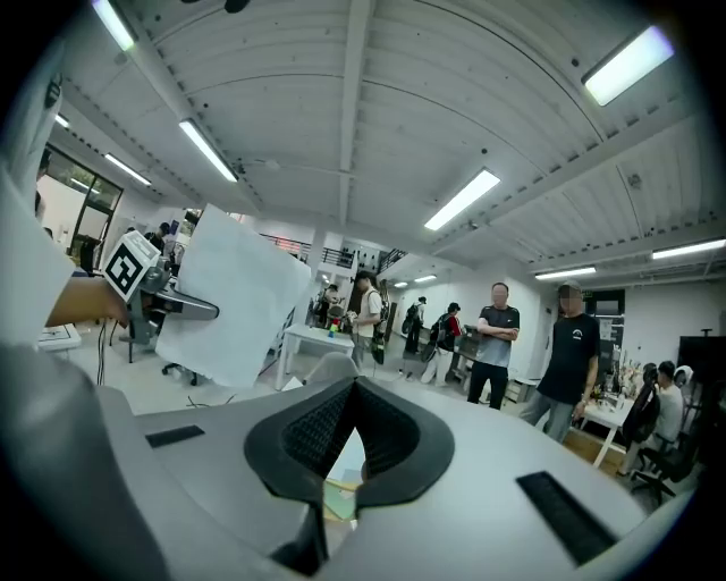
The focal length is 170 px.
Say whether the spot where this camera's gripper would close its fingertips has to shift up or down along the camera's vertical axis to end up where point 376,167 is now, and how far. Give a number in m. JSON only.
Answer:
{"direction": "up", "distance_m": 1.555}

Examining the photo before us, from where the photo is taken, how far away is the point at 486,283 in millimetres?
3219

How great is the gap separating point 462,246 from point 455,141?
241.7cm

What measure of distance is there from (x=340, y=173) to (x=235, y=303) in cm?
205.2

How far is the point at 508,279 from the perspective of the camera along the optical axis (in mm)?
2779

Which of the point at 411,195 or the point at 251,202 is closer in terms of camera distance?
the point at 411,195

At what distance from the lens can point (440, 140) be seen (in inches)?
48.44

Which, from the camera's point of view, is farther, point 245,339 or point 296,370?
point 296,370

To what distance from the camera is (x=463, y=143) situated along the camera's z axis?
3.853 ft

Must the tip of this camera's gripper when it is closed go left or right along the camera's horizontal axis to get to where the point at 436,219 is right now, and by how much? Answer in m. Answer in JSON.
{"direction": "right", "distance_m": 0.924}

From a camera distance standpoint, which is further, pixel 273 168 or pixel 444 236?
pixel 444 236

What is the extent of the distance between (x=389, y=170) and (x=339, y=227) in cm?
170.9

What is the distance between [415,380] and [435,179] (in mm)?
3222

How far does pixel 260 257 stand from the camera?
252mm

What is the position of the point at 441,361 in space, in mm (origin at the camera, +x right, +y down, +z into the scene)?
(1433, 1265, 2789)

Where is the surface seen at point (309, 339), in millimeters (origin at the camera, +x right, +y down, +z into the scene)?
(-563, 529, 1769)

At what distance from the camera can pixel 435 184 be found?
1843 mm

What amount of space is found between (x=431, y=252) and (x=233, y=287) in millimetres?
3775

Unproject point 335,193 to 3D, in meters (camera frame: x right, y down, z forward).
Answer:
(-0.423, -1.560, 2.531)

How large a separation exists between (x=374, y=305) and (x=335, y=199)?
6.264ft

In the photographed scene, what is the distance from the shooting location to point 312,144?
5.190ft

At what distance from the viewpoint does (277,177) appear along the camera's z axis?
89.68 inches

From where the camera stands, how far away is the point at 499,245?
8.765 ft

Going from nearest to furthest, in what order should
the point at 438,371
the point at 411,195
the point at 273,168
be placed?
the point at 273,168 → the point at 411,195 → the point at 438,371

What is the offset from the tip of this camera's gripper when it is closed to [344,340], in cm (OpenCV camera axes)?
(-19.9, 54.6, 188.8)

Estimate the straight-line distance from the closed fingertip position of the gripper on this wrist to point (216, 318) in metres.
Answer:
0.266

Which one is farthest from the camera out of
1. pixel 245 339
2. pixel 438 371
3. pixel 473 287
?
pixel 473 287
